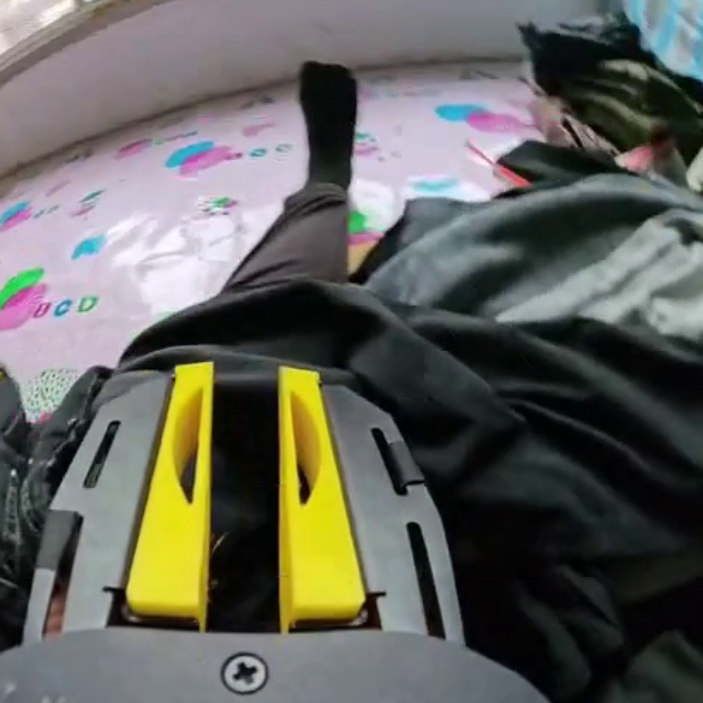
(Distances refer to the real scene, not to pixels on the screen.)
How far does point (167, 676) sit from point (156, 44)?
8.058 feet

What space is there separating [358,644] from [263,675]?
14 millimetres

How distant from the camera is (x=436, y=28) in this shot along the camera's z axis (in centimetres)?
168.8

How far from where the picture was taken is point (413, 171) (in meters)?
1.28

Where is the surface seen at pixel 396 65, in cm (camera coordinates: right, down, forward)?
(32.2, -150.1, 185.6)

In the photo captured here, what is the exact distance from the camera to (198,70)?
5.710 feet

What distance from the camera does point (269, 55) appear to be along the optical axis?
174.5 centimetres

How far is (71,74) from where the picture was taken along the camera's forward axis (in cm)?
157.4

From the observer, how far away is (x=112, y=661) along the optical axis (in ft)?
0.12

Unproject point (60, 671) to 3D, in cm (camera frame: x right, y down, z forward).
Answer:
(-3.5, 4.2, 3.2)

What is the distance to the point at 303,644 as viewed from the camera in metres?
0.04

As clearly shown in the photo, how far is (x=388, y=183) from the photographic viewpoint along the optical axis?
1.26m

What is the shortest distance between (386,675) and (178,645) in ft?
0.09

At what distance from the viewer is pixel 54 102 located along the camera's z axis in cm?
167.1

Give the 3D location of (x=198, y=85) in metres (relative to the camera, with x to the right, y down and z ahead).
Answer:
(-0.749, -1.478, 1.810)

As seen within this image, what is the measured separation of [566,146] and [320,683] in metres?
1.41
